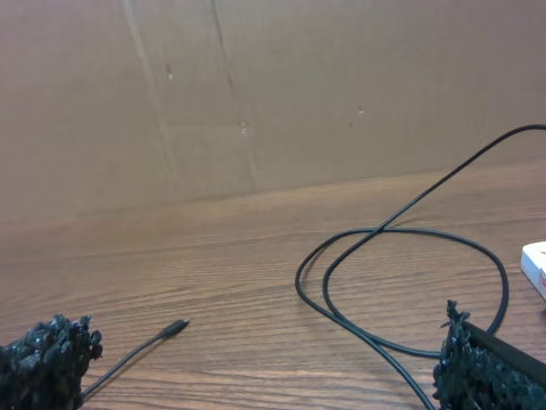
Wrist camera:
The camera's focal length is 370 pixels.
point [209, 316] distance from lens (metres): 0.389
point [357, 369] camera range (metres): 0.296
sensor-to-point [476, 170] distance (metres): 0.567
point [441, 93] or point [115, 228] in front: point [441, 93]
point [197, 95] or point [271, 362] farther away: point [197, 95]
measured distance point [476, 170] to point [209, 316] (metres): 0.451
